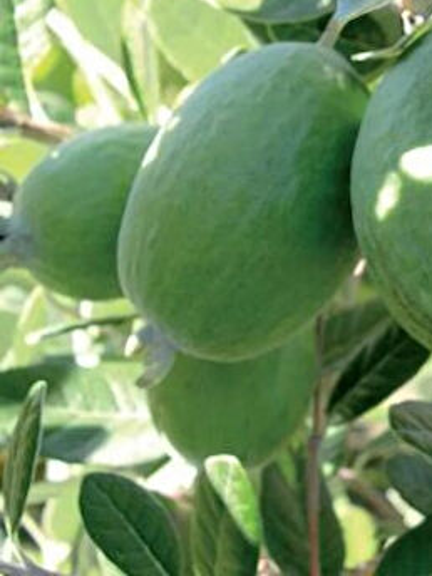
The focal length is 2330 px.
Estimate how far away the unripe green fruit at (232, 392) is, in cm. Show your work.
Edge pixels: (147, 392), (313, 392)
True size ≈ 3.3 cm
Size in pixels = 313 - 147 = 166 px
Distance from the camera = focal length * true size / size in pixels = 2330 * 3.3 / 166 = 46.3 cm
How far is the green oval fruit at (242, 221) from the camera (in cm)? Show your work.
Edge pixels: (242, 53), (242, 359)
True size ≈ 5.5 cm
Size in pixels = 359 - 53 = 306 px
Distance from the camera = focal length * true size / size in pixels = 2330 * 5.5 / 306 = 41.9 cm
